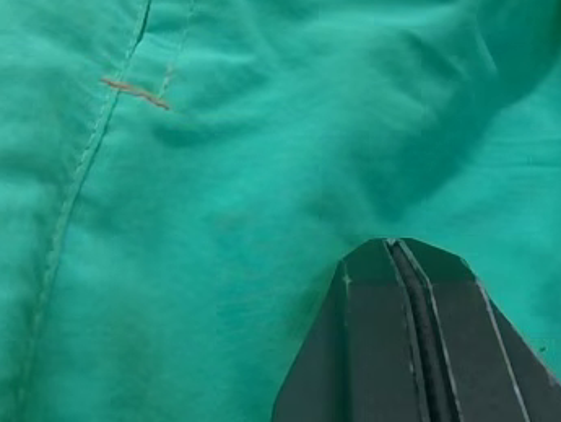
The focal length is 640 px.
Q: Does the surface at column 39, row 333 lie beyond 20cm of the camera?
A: Nope
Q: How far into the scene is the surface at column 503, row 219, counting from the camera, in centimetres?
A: 10.3cm
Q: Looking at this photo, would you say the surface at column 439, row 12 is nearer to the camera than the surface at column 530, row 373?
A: Nope
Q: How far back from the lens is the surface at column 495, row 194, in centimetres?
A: 10.6cm
